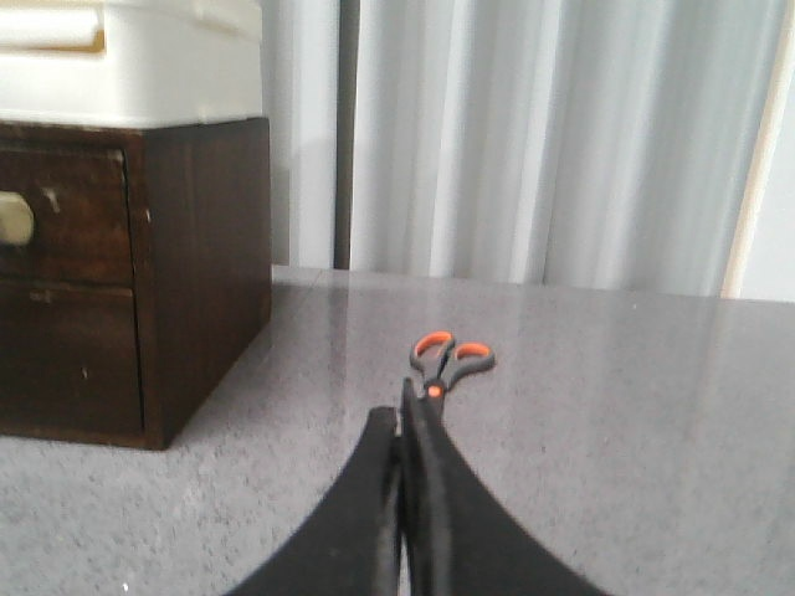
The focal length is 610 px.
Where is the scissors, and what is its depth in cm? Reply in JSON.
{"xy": [442, 360], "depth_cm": 56.6}
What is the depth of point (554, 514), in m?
0.38
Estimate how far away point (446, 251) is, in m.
0.82
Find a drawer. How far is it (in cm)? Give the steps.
Location: (72, 191)
Edges: (65, 150), (65, 279)
Apparent size = 279 − 150 = 129 px
True size ≈ 7.9 cm
Distance = focal length × true size ÷ apparent size = 610 × 7.9 ÷ 129 = 37.4 cm
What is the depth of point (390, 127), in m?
0.78
